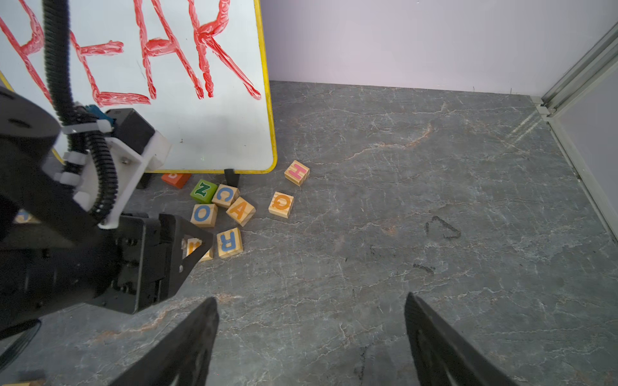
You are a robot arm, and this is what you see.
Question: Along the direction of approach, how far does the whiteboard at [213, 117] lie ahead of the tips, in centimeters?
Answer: About 24.3 centimetres.

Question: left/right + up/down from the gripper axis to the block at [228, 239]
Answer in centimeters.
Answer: Left 11.5 centimetres and down 10.4 centimetres.

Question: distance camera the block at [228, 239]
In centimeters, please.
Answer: About 30.0 centimetres.

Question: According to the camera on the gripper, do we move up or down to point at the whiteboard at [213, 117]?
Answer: Up.

